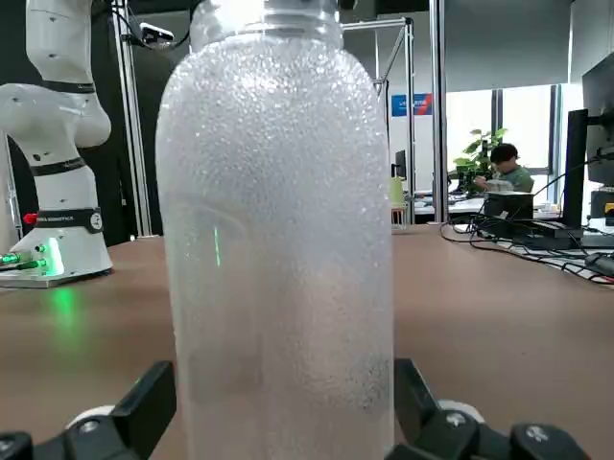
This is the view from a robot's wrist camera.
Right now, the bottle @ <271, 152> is 90 mm from the gripper tips.
